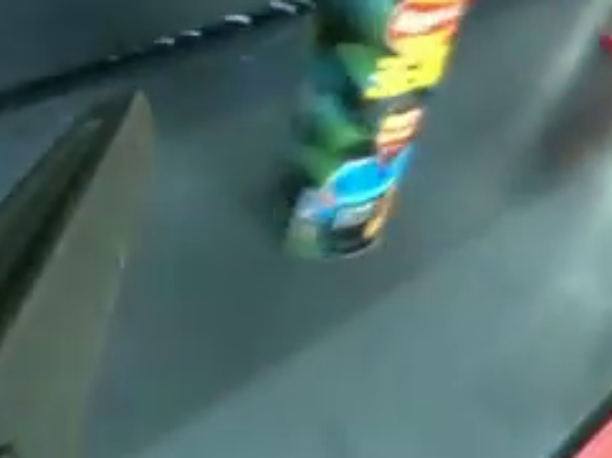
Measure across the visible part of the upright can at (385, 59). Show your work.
True size ≈ 6.5 cm
Endpoints: (312, 46), (446, 70)
Size in the image = √((446 - 312)² + (70 - 46)²) = 136 px
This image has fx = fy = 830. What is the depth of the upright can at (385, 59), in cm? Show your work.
Depth = focal length × true size / size in the image = 830 × 6.5 / 136 = 39.7 cm
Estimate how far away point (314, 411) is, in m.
0.382
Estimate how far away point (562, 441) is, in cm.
39.8
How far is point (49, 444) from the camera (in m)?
0.091
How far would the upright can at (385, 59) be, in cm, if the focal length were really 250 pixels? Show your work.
Depth = focal length × true size / size in the image = 250 × 6.5 / 136 = 11.9 cm
